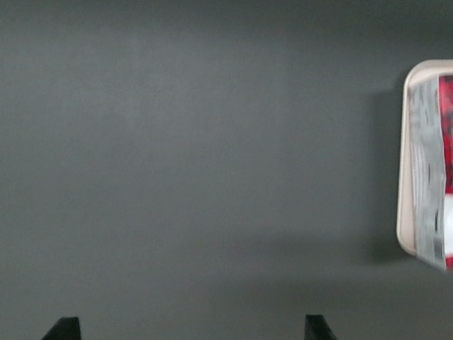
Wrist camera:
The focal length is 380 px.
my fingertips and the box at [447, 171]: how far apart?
Close to 0.43 metres.
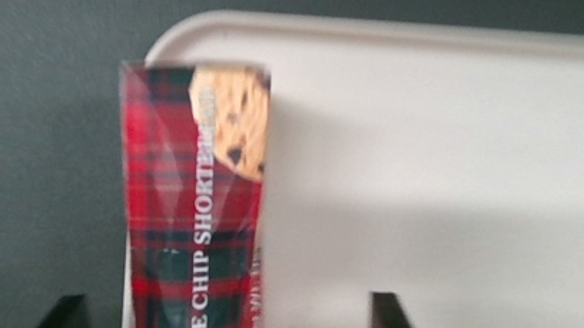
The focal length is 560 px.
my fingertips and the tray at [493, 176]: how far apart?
Close to 0.14 metres.
